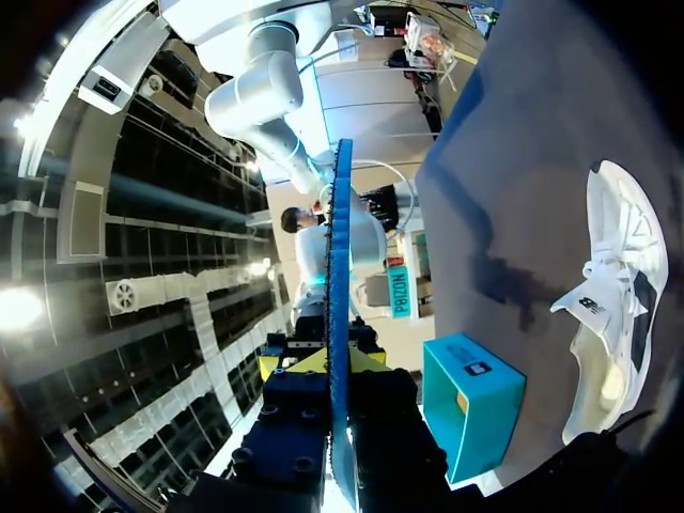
In the comparison between the spot at pixel (352, 80) and the spot at pixel (203, 356), the closer to the camera is the spot at pixel (352, 80).
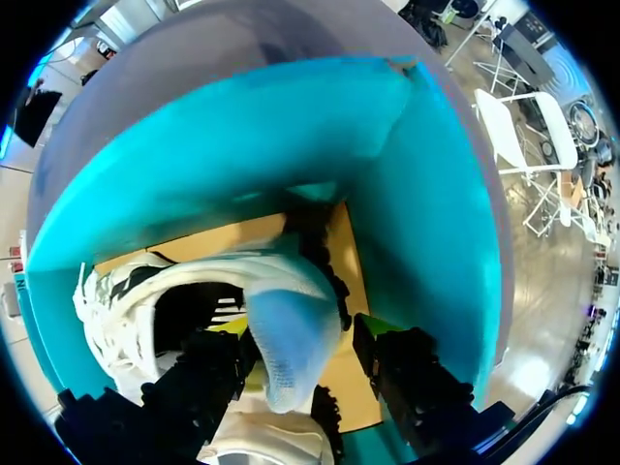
In the comparison between the spot at pixel (277, 237) and the spot at pixel (177, 140), the closer to the camera is the spot at pixel (177, 140).
